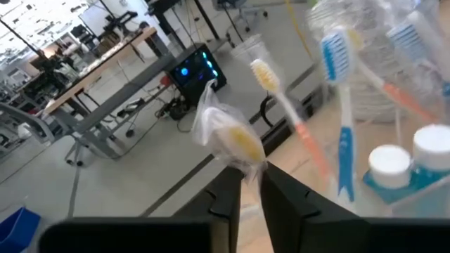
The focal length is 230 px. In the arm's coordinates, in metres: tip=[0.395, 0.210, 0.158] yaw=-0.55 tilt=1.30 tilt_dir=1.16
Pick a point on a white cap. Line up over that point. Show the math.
White cap: pixel (389, 158)
Spot straight below the gripper: (247, 168)
Offset right in the picture ≈ 0.076 m
Offset up in the picture ≈ 0.030 m
Picture right, in the arm's axes = (cos(yaw), sin(yaw)) = (cos(-0.55), sin(-0.55)) = (0.853, -0.523)
Picture up, in the arm's axes = (-sin(yaw), cos(yaw)) = (0.523, 0.853)
Move = offset right * picture right + offset up * picture up = 0.076 * (0.853, -0.523) + 0.030 * (0.523, 0.853) = (0.081, -0.014) m
Target = tip + move = (0.395, 0.210) + (0.081, -0.014) = (0.476, 0.196) m
Distance to move = sqrt(0.081^2 + (-0.014)^2) = 0.082 m
Already lined up (within 0.02 m)? 0.082 >= 0.02, so no
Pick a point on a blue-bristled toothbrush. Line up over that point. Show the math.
Blue-bristled toothbrush: pixel (338, 60)
Spot straight below the gripper: (247, 168)
Offset right in the picture ≈ 0.066 m
Offset up in the picture ≈ 0.064 m
Picture right, in the arm's axes = (cos(yaw), sin(yaw)) = (cos(-0.55), sin(-0.55)) = (0.853, -0.523)
Picture up, in the arm's axes = (-sin(yaw), cos(yaw)) = (0.523, 0.853)
Move = offset right * picture right + offset up * picture up = 0.066 * (0.853, -0.523) + 0.064 * (0.523, 0.853) = (0.090, 0.020) m
Target = tip + move = (0.395, 0.210) + (0.090, 0.020) = (0.485, 0.230) m
Distance to move = sqrt(0.090^2 + 0.020^2) = 0.092 m
Already lined up (within 0.02 m)? 0.092 >= 0.02, so no
